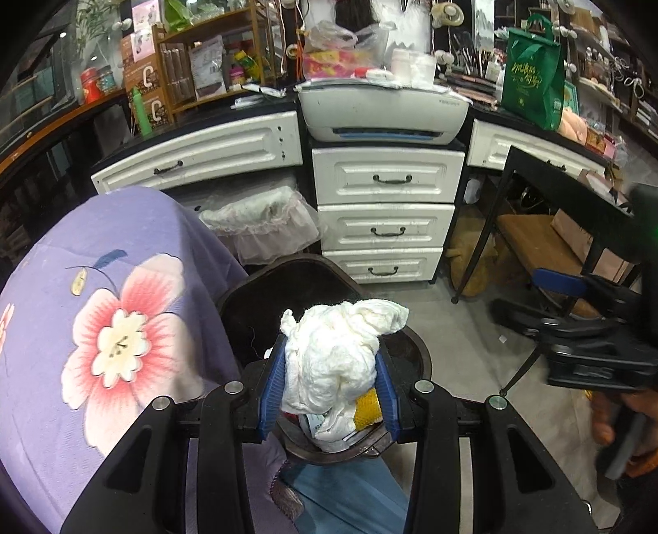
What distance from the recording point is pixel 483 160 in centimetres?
59.2

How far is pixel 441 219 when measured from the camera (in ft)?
2.419

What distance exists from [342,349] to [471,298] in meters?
1.042

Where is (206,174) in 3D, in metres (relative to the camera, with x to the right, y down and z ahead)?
(-0.351, -0.285, 0.613)

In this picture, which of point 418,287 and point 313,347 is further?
point 418,287

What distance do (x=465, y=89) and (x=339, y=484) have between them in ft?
3.370

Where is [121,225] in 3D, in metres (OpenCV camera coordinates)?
(-0.266, -0.064, 0.235)

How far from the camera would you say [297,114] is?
0.516m

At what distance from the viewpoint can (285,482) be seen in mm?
222

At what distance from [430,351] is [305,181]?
70.5 cm

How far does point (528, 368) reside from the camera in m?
0.557

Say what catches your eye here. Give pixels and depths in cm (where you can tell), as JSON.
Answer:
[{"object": "dark brown trash bin", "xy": [288, 279], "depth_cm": 42.7}, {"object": "crumpled white tissue wad", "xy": [335, 357], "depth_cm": 10.6}, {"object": "printer", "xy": [383, 107], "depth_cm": 46.5}, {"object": "small lace-covered bin", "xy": [263, 222]}, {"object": "purple flowered cloth", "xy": [82, 329]}]

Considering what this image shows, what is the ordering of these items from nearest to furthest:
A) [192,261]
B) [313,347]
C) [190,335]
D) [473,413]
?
[473,413], [313,347], [190,335], [192,261]

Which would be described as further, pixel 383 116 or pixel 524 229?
pixel 524 229

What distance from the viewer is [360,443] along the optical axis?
0.718 ft

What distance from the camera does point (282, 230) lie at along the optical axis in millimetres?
720

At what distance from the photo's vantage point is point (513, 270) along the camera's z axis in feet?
2.892

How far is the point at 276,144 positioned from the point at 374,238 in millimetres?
417
